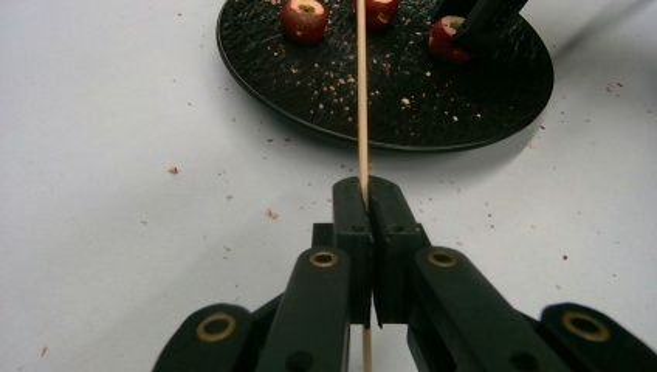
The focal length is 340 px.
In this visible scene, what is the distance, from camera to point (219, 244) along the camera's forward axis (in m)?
0.144

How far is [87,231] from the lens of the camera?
14.3 cm

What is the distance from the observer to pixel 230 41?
0.192m

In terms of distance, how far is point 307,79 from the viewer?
0.633 feet

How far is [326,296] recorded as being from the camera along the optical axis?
0.061 m

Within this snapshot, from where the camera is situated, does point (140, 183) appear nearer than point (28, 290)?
No

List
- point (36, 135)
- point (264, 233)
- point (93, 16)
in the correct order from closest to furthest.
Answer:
point (264, 233) < point (36, 135) < point (93, 16)

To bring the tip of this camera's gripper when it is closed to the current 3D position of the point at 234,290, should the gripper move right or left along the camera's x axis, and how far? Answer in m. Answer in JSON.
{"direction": "left", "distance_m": 0.047}

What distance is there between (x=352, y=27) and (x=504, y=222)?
163mm

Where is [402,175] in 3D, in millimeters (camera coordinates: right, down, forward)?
(38, -5, 174)

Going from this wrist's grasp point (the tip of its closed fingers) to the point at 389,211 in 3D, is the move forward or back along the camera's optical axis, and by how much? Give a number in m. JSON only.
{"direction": "back", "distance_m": 0.028}

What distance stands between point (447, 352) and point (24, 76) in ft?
0.837

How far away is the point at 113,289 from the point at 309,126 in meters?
0.105

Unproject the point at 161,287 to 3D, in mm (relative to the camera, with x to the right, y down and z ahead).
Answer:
(-66, 40, 132)

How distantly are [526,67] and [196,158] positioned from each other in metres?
0.203

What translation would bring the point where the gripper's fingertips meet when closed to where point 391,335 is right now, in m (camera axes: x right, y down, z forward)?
(0.013, 0.046, 0.006)

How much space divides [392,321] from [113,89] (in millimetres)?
201

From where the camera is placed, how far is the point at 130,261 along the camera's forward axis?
0.137 m

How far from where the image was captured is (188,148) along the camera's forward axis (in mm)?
173

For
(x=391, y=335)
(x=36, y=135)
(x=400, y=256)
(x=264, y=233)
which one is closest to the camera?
(x=400, y=256)

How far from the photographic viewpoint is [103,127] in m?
0.176

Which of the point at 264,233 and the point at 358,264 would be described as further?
the point at 264,233

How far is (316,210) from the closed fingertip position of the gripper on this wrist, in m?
0.048

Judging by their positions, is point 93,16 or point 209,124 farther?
point 93,16

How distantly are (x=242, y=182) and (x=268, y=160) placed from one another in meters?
0.018

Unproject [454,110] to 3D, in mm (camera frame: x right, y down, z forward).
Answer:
(70, -42, 187)

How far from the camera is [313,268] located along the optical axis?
0.069 m
